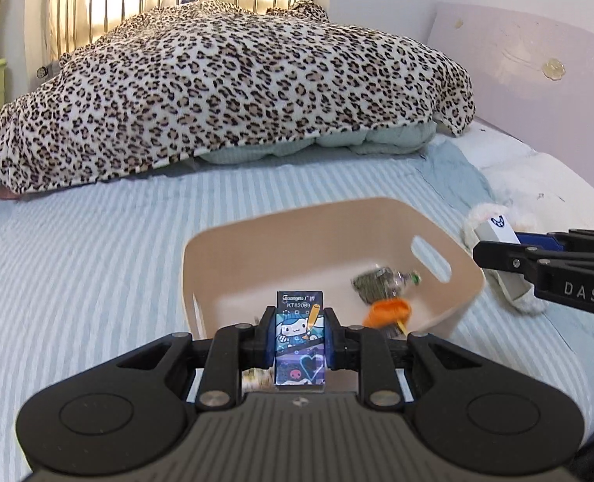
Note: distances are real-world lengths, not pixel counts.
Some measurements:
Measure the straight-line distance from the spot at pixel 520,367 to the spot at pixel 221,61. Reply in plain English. 773 mm
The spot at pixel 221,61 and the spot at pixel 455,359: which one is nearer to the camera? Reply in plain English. That's the spot at pixel 455,359.
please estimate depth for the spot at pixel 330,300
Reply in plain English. Estimated at 386 mm.
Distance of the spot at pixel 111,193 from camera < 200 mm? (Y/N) N
